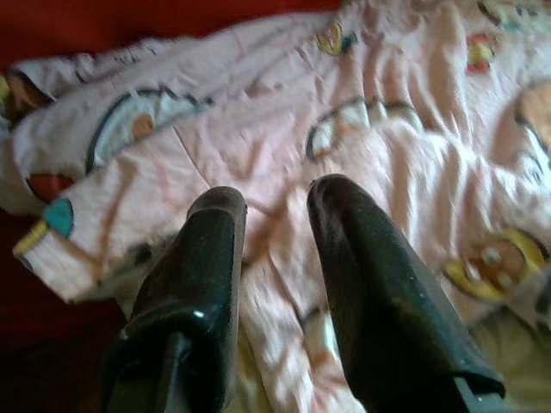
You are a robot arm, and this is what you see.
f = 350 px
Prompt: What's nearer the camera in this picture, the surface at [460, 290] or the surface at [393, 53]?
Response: surface at [460, 290]

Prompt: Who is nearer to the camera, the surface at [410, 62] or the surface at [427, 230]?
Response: surface at [427, 230]

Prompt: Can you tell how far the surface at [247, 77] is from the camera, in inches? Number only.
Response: 19.3

